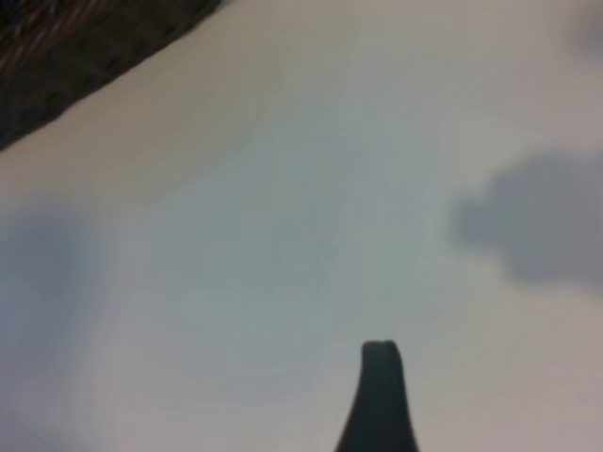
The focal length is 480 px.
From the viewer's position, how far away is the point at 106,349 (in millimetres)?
319

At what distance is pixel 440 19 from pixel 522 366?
9.08 inches

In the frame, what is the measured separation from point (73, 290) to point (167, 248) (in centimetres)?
7.2

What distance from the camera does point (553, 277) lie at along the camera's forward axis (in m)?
0.274

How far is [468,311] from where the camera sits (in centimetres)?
27.9

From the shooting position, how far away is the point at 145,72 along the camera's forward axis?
0.379 metres

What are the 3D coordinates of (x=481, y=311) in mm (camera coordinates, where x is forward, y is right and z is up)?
(277, 101, -55)

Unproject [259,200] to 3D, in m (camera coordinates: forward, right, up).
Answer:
(0.329, -0.031, 0.011)

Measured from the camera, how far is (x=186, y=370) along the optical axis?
0.999ft

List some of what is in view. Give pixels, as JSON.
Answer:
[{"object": "basket", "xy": [67, 56]}]

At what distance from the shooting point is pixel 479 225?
11.46 inches

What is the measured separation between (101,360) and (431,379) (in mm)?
208

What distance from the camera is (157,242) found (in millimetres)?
335

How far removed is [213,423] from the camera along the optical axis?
291 mm

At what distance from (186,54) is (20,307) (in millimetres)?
220
